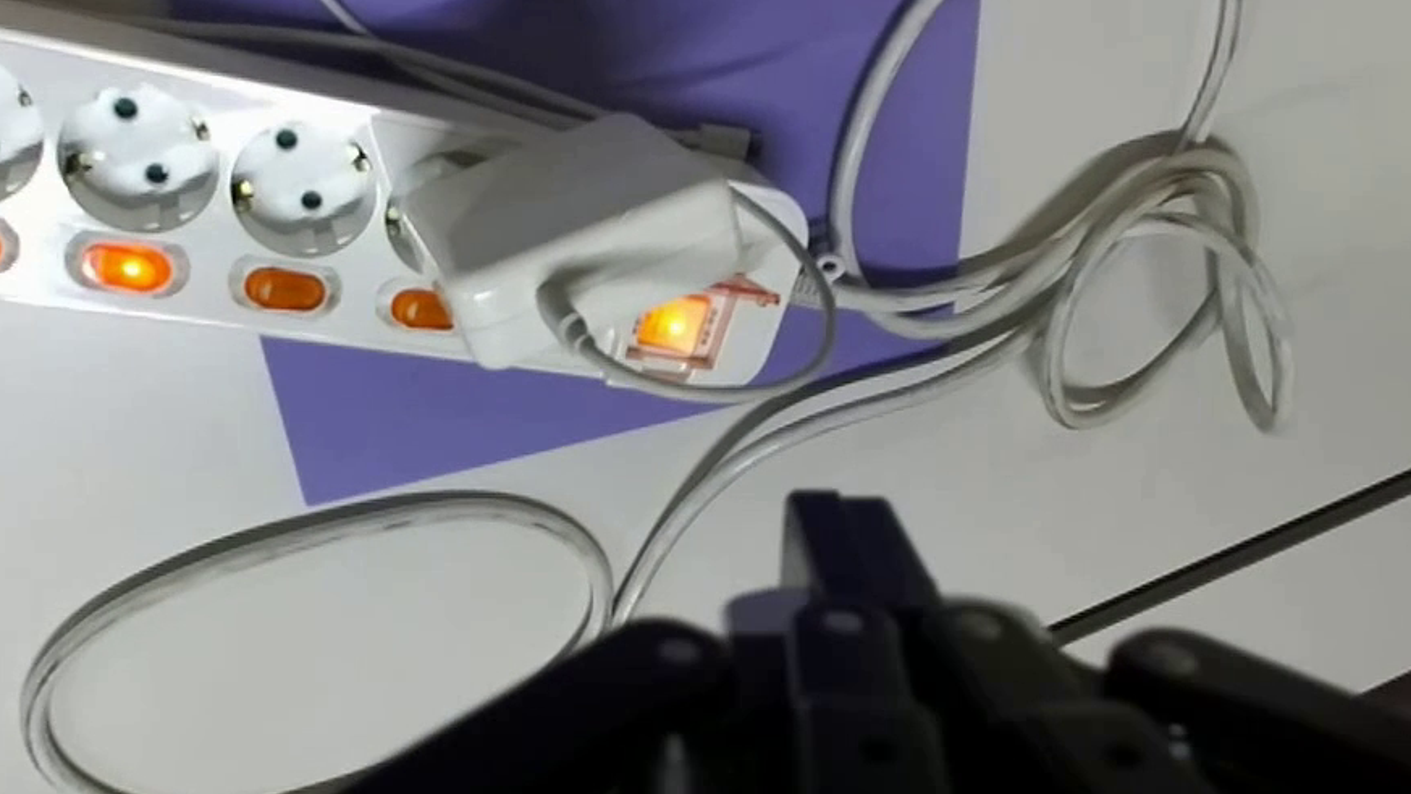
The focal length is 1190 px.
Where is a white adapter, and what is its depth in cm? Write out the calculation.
Pixel: (579, 228)
Edges: (440, 287), (725, 177)
Span in pixels = √((725 − 440)² + (287 − 177)²) = 305 px
True span ≈ 7.3 cm
Distance = focal length × true span ÷ span in pixels = 1190 × 7.3 ÷ 305 = 28.5 cm
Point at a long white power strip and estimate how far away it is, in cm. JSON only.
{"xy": [988, 312], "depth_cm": 45.7}
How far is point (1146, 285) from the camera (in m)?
0.50
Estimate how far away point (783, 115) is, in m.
0.40
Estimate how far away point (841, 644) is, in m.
0.12
